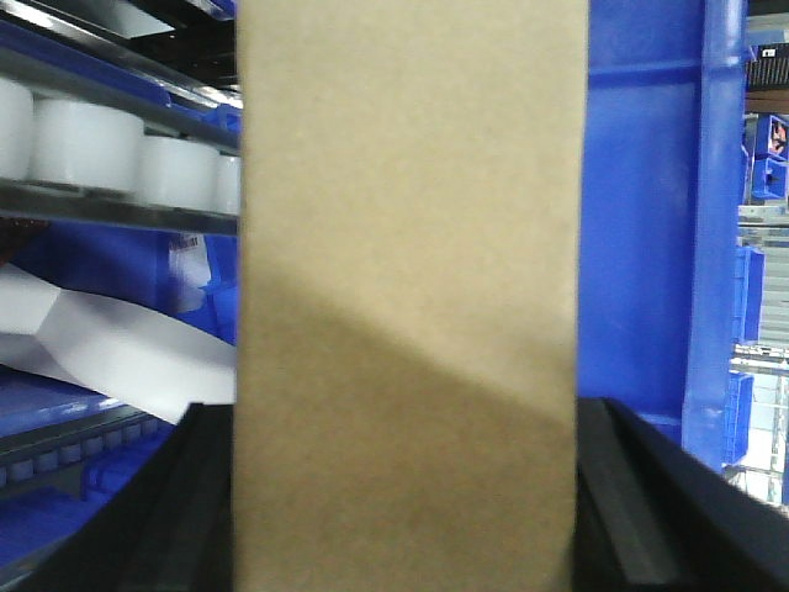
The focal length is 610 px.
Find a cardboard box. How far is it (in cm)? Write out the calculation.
Pixel: (407, 273)
Edges: (242, 294), (577, 297)
Apparent size = √((577 − 242)² + (297 − 294)²) = 335 px
Actual size ≈ 4.5 cm
Distance = focal length × actual size ÷ apparent size = 610 × 4.5 ÷ 335 = 8.2 cm
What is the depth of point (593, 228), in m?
0.254
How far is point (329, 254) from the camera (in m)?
0.080
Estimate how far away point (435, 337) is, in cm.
8.0
